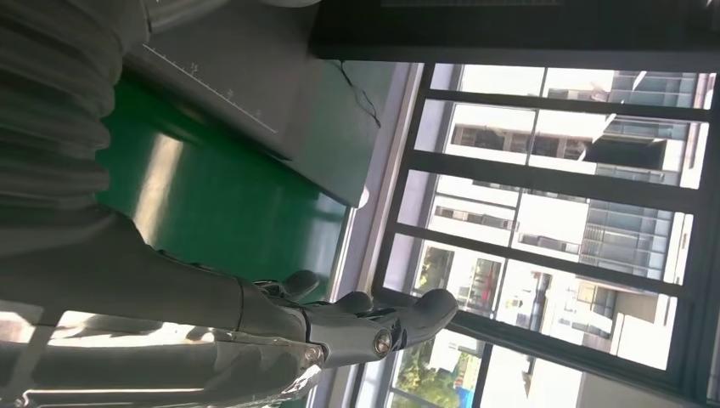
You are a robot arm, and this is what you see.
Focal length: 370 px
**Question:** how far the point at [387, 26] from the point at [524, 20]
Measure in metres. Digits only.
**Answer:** 0.157

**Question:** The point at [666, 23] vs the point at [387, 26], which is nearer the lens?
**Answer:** point at [666, 23]

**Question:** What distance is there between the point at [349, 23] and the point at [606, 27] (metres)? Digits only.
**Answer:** 0.289

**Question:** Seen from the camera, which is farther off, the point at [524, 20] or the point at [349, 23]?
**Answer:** point at [349, 23]

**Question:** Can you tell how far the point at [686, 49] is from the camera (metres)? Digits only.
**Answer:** 0.323

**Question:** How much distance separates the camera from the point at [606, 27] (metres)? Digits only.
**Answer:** 0.350

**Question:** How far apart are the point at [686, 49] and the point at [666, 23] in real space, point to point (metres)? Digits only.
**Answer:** 0.031

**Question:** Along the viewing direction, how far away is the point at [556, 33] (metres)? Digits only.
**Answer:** 0.367

